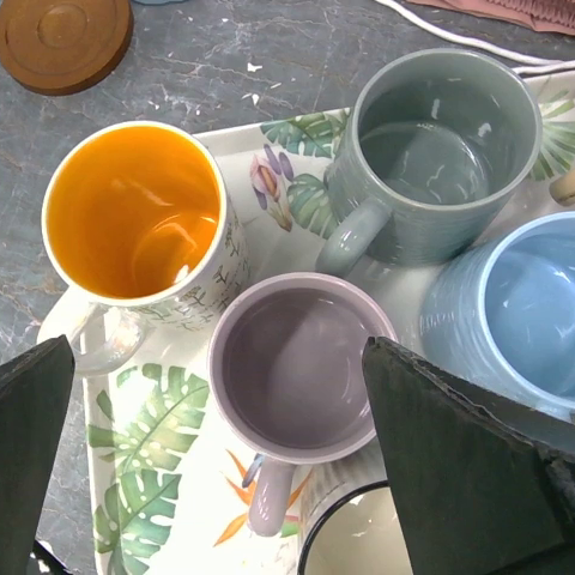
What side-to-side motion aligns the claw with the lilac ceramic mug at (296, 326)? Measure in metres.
0.048 metres to the right
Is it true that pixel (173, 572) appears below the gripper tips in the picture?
yes
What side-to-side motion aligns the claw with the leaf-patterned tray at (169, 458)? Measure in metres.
0.032 metres to the left
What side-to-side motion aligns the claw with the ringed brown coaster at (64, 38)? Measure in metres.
0.119 metres to the left
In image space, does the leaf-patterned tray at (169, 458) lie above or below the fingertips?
below
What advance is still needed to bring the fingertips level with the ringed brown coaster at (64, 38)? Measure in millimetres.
around 315 millimetres
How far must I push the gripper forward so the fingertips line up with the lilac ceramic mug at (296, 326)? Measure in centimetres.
around 10.6 centimetres
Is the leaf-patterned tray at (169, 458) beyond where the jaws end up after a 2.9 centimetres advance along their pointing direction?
yes
